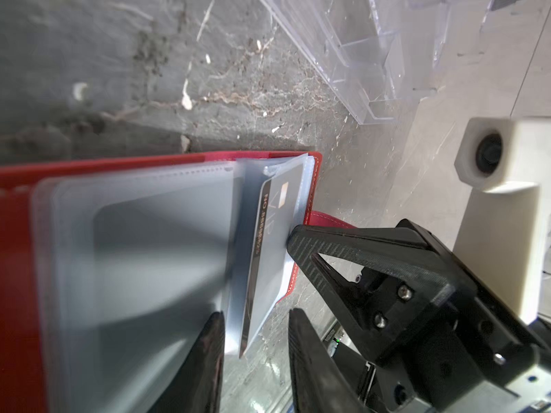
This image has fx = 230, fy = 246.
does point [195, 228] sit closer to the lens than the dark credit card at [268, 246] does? yes
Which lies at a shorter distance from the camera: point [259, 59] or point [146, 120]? point [146, 120]
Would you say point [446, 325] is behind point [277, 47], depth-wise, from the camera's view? yes
